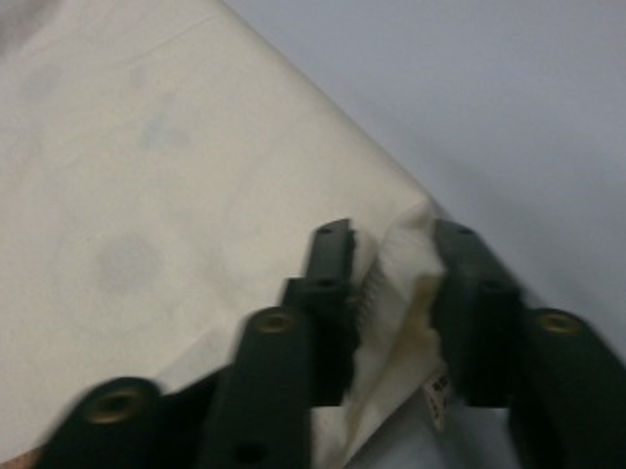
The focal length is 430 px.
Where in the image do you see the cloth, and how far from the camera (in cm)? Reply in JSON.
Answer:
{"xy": [130, 196], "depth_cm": 15.3}

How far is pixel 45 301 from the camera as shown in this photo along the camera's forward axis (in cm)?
14.1

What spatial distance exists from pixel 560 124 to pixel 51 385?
15.5 centimetres

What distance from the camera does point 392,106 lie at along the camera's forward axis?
0.142 meters

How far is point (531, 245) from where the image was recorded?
0.108m

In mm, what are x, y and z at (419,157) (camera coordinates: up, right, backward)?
(24, 33, -130)

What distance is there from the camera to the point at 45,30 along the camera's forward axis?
0.708 ft

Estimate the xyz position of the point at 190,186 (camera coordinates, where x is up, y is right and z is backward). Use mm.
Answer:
(16, -41, -148)

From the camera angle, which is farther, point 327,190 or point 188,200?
point 188,200

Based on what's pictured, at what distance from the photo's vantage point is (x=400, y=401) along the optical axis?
0.084 m

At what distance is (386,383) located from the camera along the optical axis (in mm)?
86

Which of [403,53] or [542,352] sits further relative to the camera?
[403,53]

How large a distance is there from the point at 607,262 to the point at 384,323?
0.206 feet

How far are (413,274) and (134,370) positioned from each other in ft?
0.219

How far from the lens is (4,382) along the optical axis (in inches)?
5.21

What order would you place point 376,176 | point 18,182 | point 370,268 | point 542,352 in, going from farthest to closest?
point 18,182 > point 376,176 > point 370,268 > point 542,352

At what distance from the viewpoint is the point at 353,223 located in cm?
10.6

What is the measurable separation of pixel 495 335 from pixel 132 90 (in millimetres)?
169
